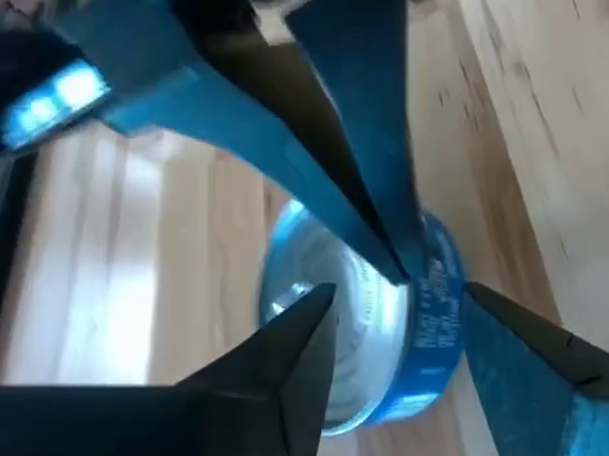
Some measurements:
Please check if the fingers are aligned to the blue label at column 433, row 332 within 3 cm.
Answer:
yep
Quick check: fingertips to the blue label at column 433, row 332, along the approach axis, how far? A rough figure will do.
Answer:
0.01 m
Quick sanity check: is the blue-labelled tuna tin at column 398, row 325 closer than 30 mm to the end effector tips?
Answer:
yep
